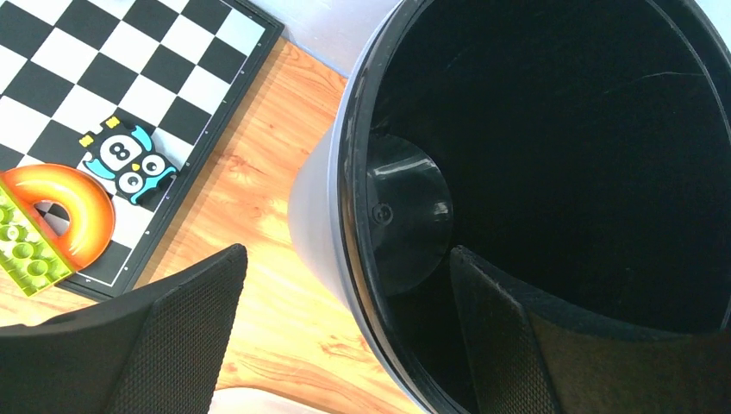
How far does the arm still need to advance before the fingertips are even with the large black round container at 557,98? Answer: about 13.8 centimeters
How big is the gap between the gripper tips and the black-and-white chessboard at 151,60? Answer: about 31.0 centimeters
What's the lateral misalignment of the large black round container at 557,98 relative to the jaws? Answer: right by 13.9 centimeters
